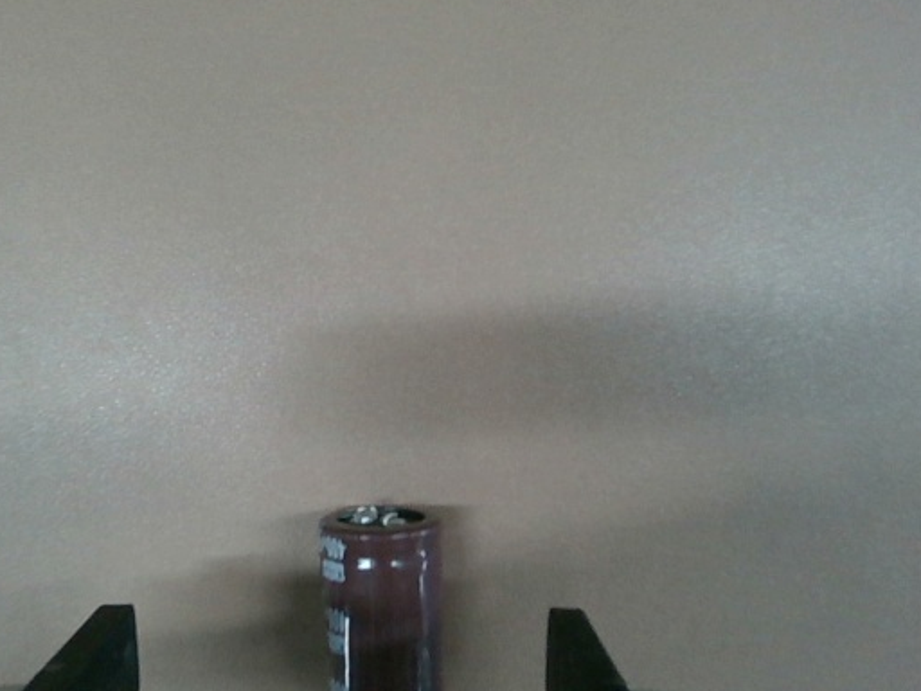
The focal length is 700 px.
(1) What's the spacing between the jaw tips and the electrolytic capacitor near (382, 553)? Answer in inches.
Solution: 1.1 in
